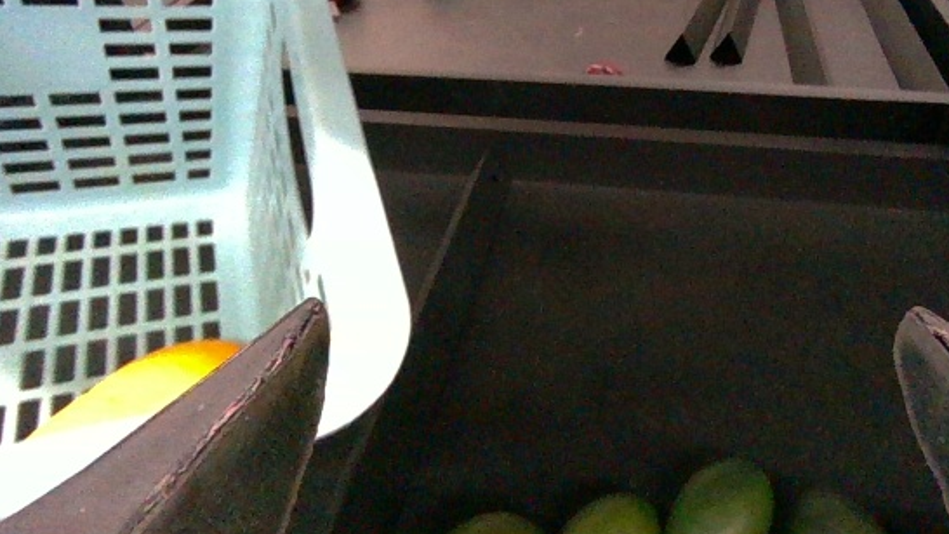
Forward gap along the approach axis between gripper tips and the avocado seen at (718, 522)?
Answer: 16.8 centimeters from the fingertips.
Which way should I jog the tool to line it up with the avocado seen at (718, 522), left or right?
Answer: The answer is right.
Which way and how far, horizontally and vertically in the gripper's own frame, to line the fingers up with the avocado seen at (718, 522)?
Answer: The gripper should go 8.6 centimeters right and 30.4 centimeters down.
